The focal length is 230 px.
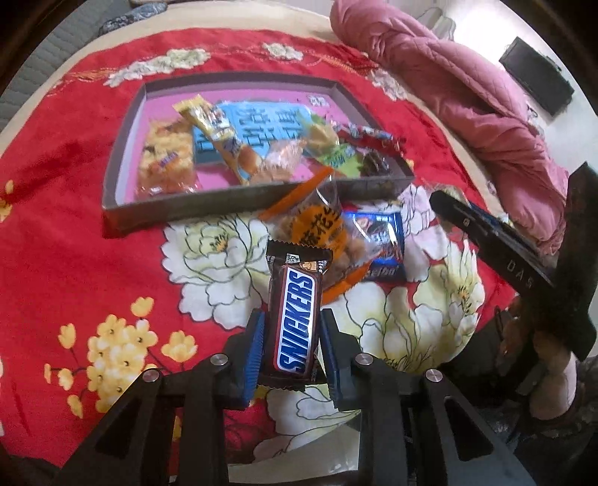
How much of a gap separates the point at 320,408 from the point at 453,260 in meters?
0.21

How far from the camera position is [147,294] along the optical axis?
0.449 ft

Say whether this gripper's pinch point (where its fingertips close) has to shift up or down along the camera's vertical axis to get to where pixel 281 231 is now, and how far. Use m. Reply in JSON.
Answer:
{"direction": "up", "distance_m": 0.054}

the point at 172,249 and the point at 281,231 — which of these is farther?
the point at 281,231

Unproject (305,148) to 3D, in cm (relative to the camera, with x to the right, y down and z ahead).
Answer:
(1.2, -11.4, 22.5)

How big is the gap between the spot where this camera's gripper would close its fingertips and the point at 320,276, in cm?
2.8

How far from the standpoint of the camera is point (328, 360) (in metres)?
0.08

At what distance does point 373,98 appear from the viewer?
1.168 ft

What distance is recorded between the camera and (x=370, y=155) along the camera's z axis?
22.7 centimetres

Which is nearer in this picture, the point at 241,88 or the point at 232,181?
the point at 232,181

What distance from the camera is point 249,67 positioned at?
0.960 ft

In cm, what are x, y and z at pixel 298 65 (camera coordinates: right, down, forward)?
(0.7, -37.2, 33.8)

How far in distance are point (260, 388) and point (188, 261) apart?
0.10 metres

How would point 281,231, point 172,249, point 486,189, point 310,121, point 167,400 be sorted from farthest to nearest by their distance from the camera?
1. point 486,189
2. point 310,121
3. point 281,231
4. point 172,249
5. point 167,400

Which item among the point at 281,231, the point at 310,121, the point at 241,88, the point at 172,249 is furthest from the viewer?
the point at 241,88

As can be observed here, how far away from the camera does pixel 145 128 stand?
19.5cm

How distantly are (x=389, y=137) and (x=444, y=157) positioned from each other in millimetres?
227

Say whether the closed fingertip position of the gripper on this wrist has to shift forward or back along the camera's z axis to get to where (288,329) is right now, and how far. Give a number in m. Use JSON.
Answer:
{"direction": "back", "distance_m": 0.024}

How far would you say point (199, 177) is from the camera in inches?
7.42

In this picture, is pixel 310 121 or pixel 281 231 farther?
pixel 310 121

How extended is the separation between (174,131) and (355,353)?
21.7 cm

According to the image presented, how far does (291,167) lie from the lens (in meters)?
0.18

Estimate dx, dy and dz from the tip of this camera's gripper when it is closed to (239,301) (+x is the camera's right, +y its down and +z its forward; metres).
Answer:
(-0.038, -0.003, 0.027)

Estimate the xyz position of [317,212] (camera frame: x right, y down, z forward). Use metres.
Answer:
(0.016, -0.031, 0.160)

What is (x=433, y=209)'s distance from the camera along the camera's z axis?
0.523 ft

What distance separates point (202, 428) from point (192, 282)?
0.395 ft

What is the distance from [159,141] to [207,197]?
0.256 ft
